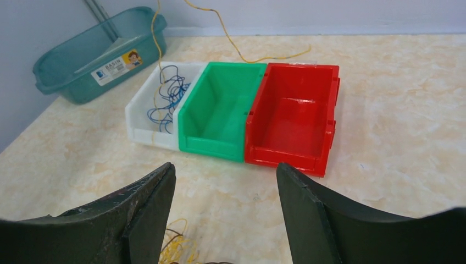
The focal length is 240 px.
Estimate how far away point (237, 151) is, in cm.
37.4
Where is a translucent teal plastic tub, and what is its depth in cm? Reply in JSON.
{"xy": [68, 66], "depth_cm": 72.0}
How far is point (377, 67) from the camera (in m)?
0.47
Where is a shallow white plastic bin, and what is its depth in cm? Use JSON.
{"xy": [149, 134], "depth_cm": 44.1}
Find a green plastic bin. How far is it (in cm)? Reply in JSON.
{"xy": [214, 112], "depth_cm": 49.1}
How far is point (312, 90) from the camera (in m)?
0.43
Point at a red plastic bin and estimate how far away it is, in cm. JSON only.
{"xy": [290, 123], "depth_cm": 43.4}
